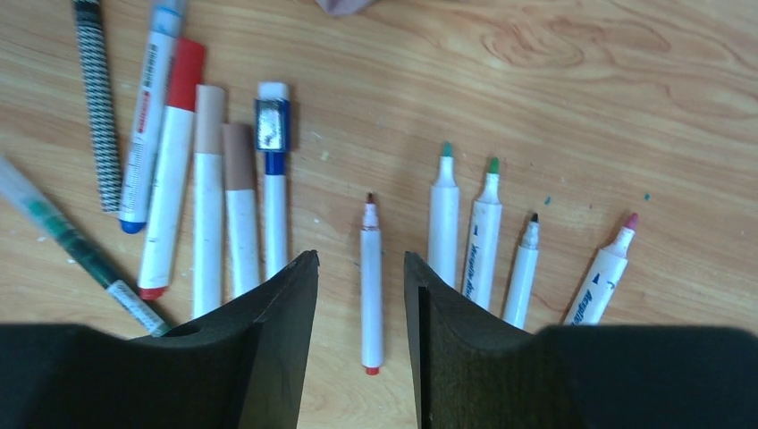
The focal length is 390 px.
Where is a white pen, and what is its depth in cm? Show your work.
Pixel: (209, 160)
Opposite edges: (194, 201), (222, 201)
Size in the image = 222 − 194 = 28 px
Physical size ≈ 1.2 cm
Depth = focal length × physical size ÷ size in the image = 390 × 1.2 ÷ 28 = 16.7 cm
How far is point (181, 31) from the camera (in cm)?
17.6
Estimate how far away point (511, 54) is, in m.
0.17
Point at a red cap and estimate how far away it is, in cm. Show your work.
Pixel: (190, 51)
Opposite edges: (179, 108), (193, 41)
Size in the image = √((193 − 179)² + (108 − 41)²) = 68 px
Physical size ≈ 3.1 cm
Depth = focal length × physical size ÷ size in the image = 390 × 3.1 ÷ 68 = 17.8 cm
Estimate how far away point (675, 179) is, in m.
0.18
